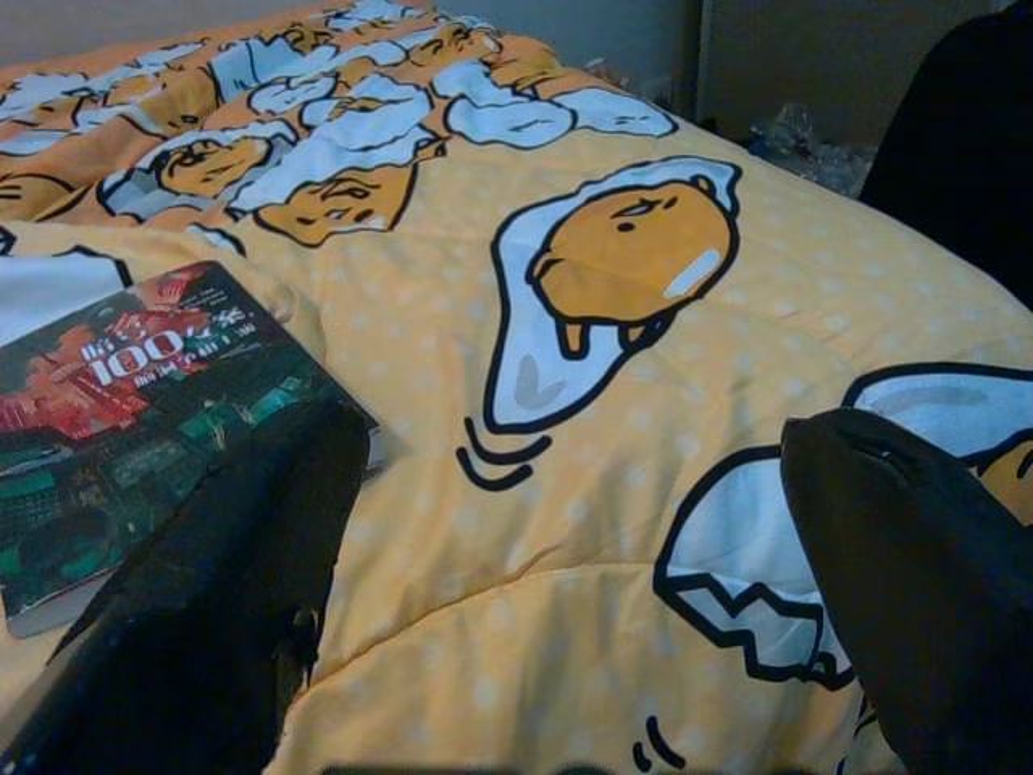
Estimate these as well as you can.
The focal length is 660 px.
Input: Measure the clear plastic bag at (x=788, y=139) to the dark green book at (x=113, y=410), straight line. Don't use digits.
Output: one hundred four centimetres
